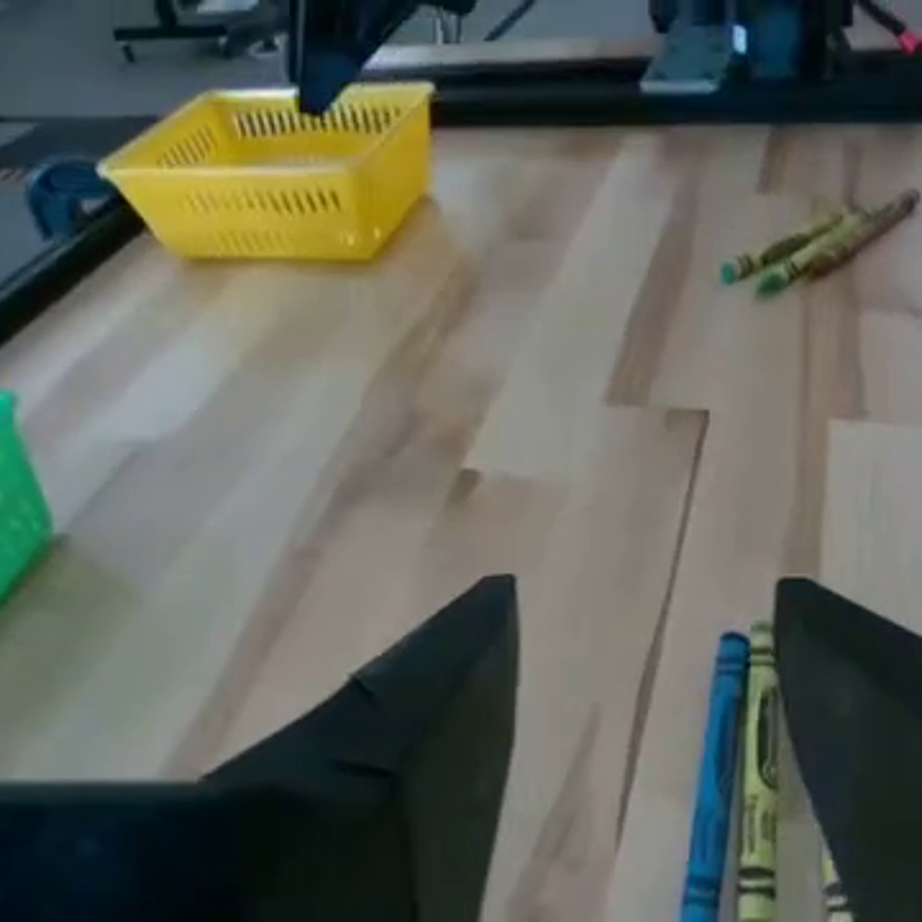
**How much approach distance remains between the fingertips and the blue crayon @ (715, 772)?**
76 millimeters

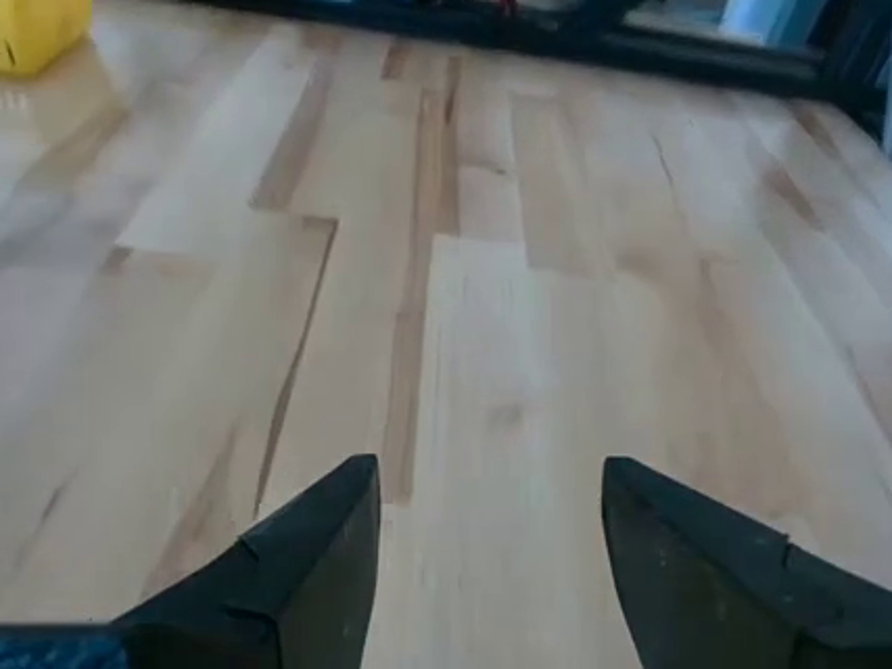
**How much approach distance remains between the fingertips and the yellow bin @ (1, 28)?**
296 millimeters

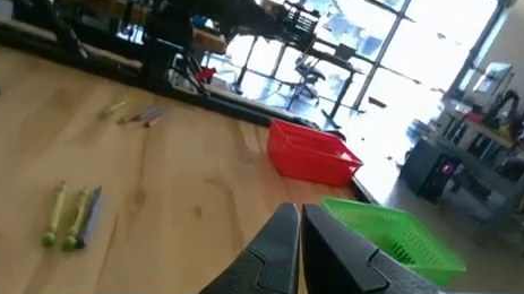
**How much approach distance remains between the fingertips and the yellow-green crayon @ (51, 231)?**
163 millimeters

